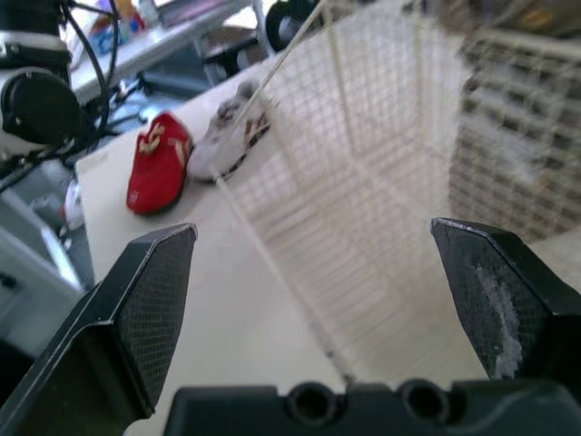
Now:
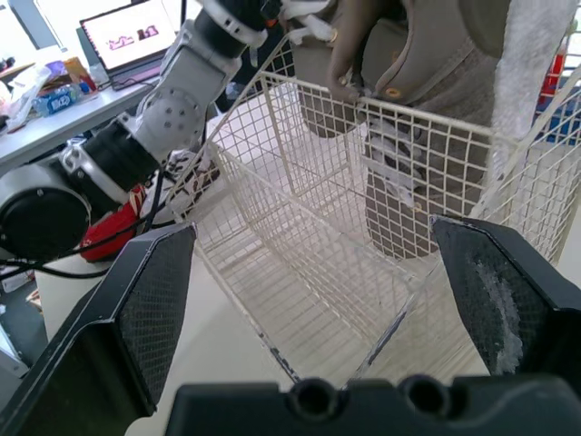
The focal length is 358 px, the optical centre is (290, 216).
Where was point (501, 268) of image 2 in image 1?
on the gripper
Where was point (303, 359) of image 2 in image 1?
[357, 347]
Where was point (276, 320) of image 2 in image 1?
[327, 298]
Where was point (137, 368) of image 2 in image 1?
on the gripper
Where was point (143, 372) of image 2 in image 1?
on the gripper
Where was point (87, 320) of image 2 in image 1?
on the gripper
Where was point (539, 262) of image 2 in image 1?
on the gripper
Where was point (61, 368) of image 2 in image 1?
on the gripper
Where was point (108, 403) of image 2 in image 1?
on the gripper
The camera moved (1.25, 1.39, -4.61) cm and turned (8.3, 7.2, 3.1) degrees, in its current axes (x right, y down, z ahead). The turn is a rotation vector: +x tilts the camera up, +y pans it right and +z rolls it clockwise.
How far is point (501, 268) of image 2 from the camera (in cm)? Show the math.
In image 1: it moves with the camera, so can't triangulate
Depth by eye ≈ 7.0 cm
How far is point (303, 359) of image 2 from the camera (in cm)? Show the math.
In image 1: (357, 347)
Lens distortion: small
Without the rotation = (357, 347) rotated by (-8.3, -7.2, -3.1) degrees = (323, 404)
Parallax in y = 404 − 359 = 45 px
Pixels from centre = 404 − 216 = 188 px
Depth = (focal length × move down − pixels from centre × move ahead) ÷ parallax = (358 × 1.39 − 188 × (-4.61)) ÷ 45 = (497.62 − (-866.68)) ÷ 45 = 1364.3 ÷ 45 = 30.3 cm
